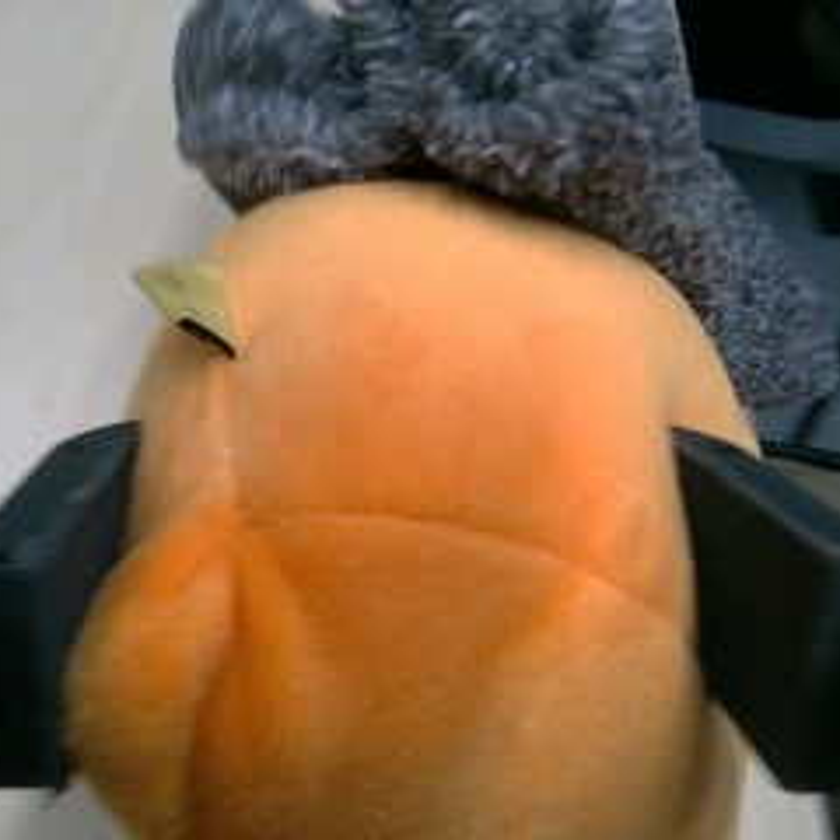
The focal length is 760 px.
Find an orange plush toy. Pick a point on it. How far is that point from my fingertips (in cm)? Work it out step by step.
Where the fingertips would meet: at (386, 470), depth ≈ 11.4 cm
Orange plush toy: at (386, 659), depth ≈ 7.4 cm
Ahead = object depth - fingertip depth = 7.4 - 11.4 = -4.0 cm
Right of the fingertips ≈ -0.3 cm
Down from the fingertips ≈ 1.6 cm
Straight-line distance = √(ahead² + right² + down²) = √((-4.0)² + (-0.3)² + 1.6²) = 4.3 cm
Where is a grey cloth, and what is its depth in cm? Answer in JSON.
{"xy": [516, 96], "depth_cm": 9.6}
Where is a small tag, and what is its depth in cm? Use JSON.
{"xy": [180, 285], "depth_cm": 9.5}
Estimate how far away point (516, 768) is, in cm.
7.2
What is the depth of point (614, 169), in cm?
10.1
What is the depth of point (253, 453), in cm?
8.2
